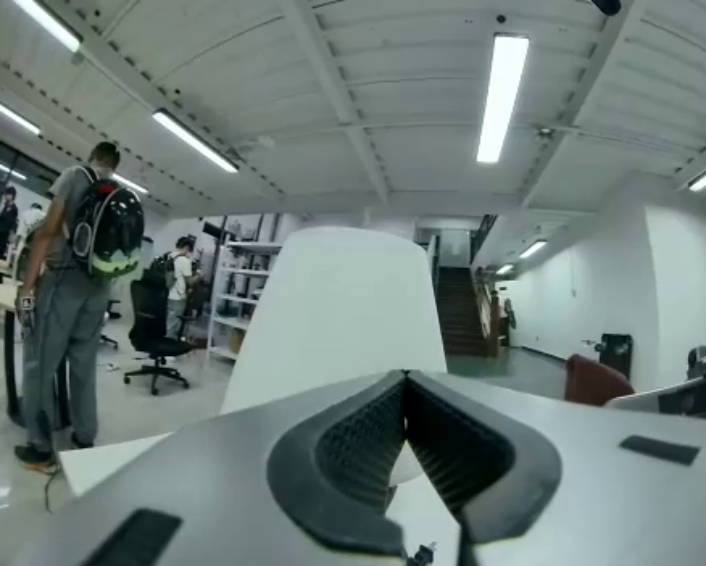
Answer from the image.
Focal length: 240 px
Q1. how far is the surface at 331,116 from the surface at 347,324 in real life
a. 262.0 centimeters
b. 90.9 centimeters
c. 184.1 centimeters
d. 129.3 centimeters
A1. a. 262.0 centimeters

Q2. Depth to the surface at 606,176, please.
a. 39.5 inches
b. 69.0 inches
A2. b. 69.0 inches

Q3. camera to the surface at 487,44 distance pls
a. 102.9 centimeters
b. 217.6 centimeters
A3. a. 102.9 centimeters

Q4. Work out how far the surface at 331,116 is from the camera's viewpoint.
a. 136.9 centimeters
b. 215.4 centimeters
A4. b. 215.4 centimeters

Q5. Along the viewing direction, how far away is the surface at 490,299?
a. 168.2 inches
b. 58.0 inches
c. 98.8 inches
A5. a. 168.2 inches

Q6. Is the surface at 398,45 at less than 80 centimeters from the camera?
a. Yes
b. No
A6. b. No

